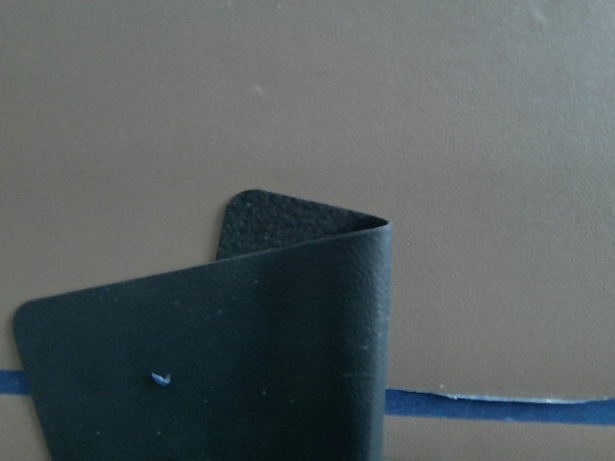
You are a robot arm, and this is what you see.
### From where this photo was taken, how far away is the spot at (41,260), in centimeters? Leave out the unit.
16.6

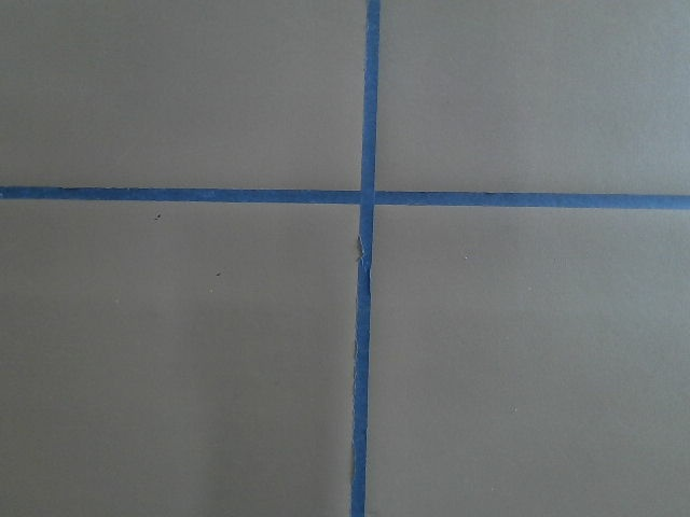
### From where this photo was taken, how far away is the spot at (109,153), in centimeters? Leave out the unit.
38.5

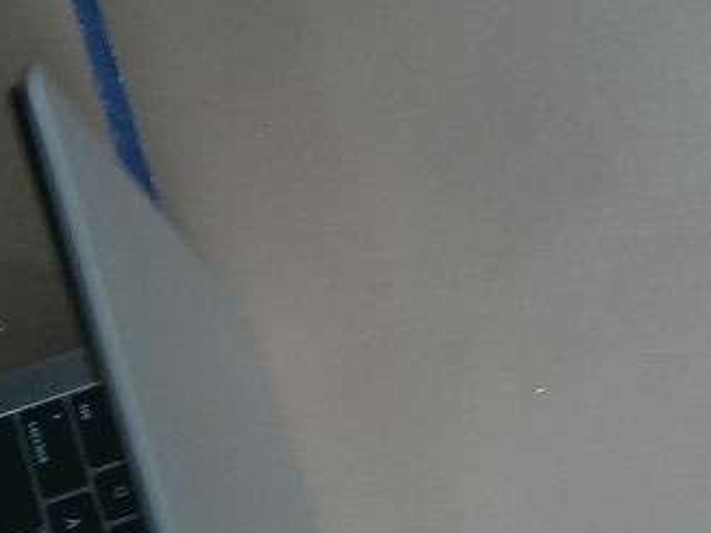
### From where this photo was taken, how far away is the spot at (338,127), in centimeters? Leave out the unit.
38.2

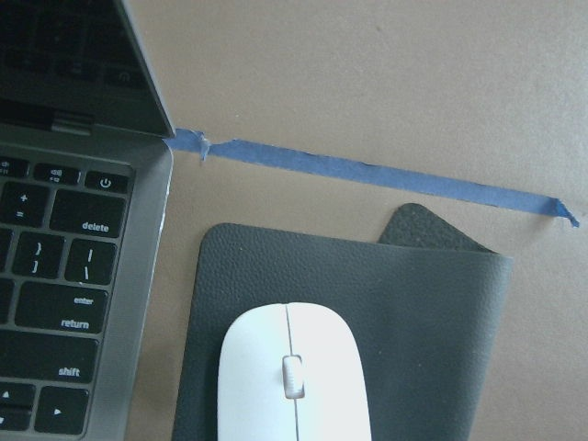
### From where this photo was taken, how far away is the spot at (238,158), in centimeters? Leave out the unit.
19.3

